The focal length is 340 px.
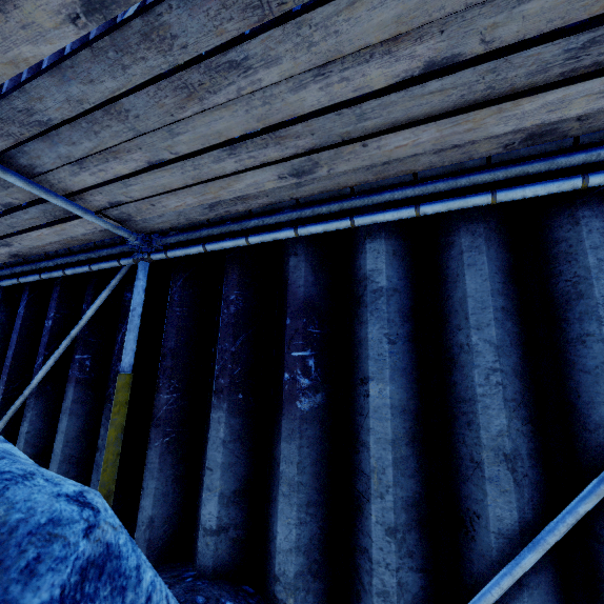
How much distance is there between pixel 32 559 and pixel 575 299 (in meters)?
2.03

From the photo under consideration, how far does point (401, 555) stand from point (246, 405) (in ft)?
3.65

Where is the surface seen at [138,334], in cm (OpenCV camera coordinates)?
(-129, 25, 264)

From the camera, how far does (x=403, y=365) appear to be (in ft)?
5.89

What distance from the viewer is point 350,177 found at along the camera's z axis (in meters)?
1.79

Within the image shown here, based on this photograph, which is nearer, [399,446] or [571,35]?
[571,35]

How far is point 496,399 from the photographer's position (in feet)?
5.05

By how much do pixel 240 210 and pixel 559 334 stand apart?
185cm

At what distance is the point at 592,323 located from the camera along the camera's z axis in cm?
148

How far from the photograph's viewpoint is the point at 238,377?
2.16m

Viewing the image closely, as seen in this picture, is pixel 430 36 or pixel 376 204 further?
pixel 376 204

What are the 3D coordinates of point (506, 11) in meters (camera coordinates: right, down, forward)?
(0.61, -0.87, 1.01)

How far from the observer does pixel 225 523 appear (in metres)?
1.95

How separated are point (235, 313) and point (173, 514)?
1.34 meters

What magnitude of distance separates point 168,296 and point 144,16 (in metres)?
1.98

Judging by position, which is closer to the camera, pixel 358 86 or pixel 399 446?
pixel 358 86

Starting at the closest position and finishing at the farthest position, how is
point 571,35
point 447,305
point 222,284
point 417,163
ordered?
1. point 571,35
2. point 417,163
3. point 447,305
4. point 222,284

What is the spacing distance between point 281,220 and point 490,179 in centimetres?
116

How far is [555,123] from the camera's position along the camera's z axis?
4.62 ft

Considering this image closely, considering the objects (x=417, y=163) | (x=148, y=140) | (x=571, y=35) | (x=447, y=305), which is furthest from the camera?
(x=447, y=305)

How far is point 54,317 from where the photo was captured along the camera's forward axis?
3.06 metres

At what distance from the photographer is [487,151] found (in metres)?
1.57

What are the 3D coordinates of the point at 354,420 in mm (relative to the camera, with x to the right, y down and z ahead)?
(285, 651, 1863)
